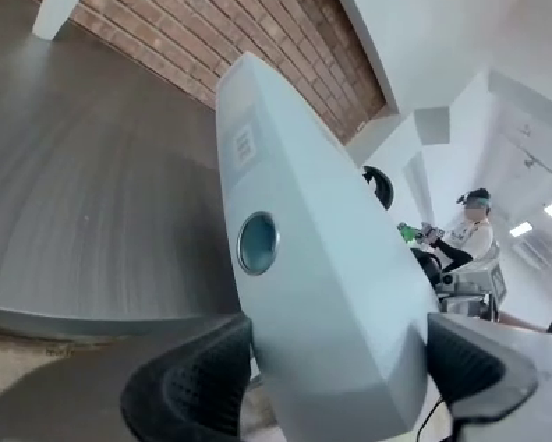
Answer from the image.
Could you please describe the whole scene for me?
Two black gripper fingers are on either side of a pale, bluish-white holder with a round hole and a label, next to a grey surface. A brick wall and white walls are behind it, and the view is tilted. On the right, a person in a light top and dark headwear is near some equipment and something bright green.
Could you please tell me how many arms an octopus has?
An octopus has eight arms.
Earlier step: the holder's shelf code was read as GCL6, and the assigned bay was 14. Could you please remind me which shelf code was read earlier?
GCL6
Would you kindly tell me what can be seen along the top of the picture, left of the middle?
It is a brick wall in reddish-brown tones.
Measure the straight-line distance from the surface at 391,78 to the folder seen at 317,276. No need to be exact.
About 46 in
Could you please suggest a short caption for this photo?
Gripper around a pale file holder
